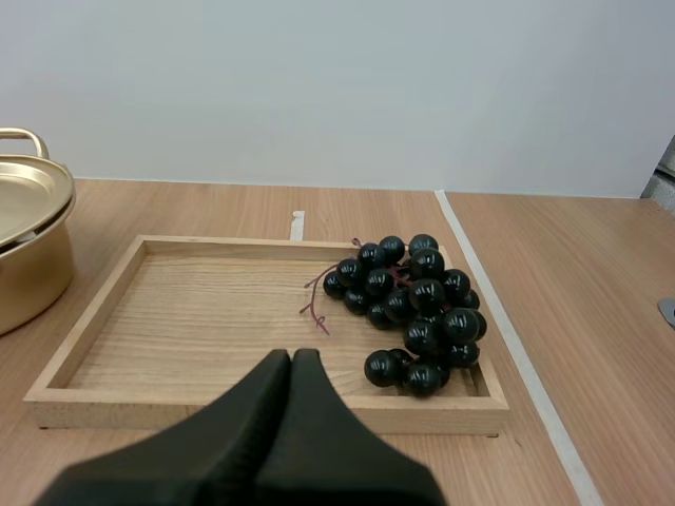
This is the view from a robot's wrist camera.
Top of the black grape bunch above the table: 6.8 cm
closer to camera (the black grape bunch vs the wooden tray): The black grape bunch
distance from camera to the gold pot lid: 30.4 cm
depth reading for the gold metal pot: 30.0 cm
